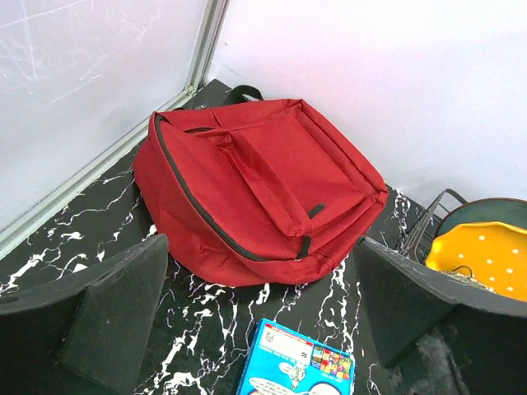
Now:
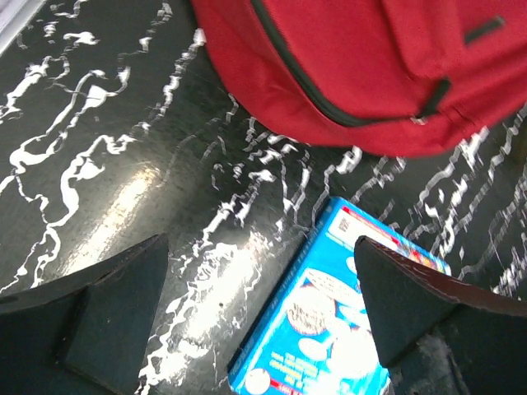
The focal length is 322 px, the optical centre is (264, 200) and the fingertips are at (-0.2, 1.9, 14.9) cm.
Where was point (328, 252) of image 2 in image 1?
[264, 361]
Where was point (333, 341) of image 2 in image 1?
out of view
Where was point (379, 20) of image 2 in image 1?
[261, 211]
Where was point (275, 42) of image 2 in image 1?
[204, 216]
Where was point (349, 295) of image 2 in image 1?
[288, 394]
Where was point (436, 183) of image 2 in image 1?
[325, 303]
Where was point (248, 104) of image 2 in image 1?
[188, 264]
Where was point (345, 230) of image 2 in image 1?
[272, 341]
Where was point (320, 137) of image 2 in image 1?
[240, 280]
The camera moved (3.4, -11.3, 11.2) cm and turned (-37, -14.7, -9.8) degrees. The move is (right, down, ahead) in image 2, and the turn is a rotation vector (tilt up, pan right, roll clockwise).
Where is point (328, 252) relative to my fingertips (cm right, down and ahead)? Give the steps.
In image 1: (264, 361)
Lens distortion: small
Corrected for the turn = (264, 361) rotated by (37, 14.7, 9.8) degrees = (339, 147)
Parallax in y = 147 − 252 = -105 px
Pixels from centre = 147 − 200 = -53 px
Depth = (focal length × move down − pixels from centre × move ahead) ÷ parallax = (322 × (-11.3) − (-53) × 11.2) ÷ (-105) = (-3638.6 − (-593.6)) ÷ (-105) = -3045 ÷ (-105) = 29.0 cm
Right of the camera = (x − centre x) × depth ÷ focal length = (328 − 264) × 29.0 ÷ 322 = 5.8 cm
Down from the camera = (y − centre y) × depth ÷ focal length = (252 − 200) × 29.0 ÷ 322 = 4.7 cm
Offset = (right, down, depth) − fingertips = (5.8, 4.7, 29.0) − (-0.2, 1.9, 14.9) = (6.0, 2.8, 14.1) cm
Between the fingers? no
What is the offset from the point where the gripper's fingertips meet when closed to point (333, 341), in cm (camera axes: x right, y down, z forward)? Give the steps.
In image 1: out of view, so can't triangulate
Depth by eye ≈ 29.3 cm
Right of the camera ≈ 6.4 cm
Down from the camera ≈ 13.0 cm
Offset = (right, down, depth) − fingertips = (6.4, 13.0, 29.3) − (-0.2, 1.9, 14.9) = (6.6, 11.1, 14.4) cm
Between the fingers? no
